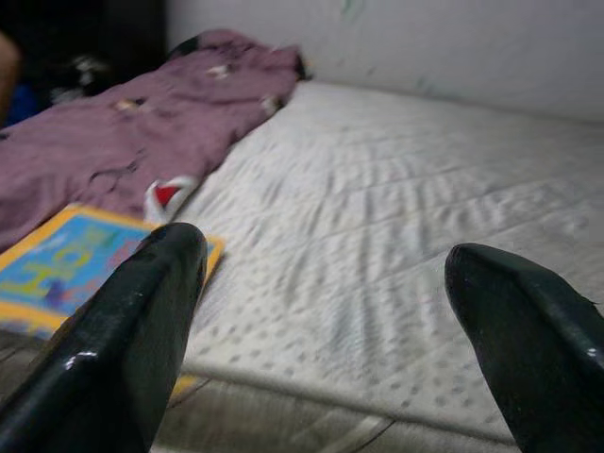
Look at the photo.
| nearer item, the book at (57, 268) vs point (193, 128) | book at (57, 268) |
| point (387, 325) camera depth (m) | 0.367 |
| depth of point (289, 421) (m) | 0.290 |
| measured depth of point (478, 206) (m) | 0.630 |
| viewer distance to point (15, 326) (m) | 0.300 |
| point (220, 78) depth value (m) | 1.110 |
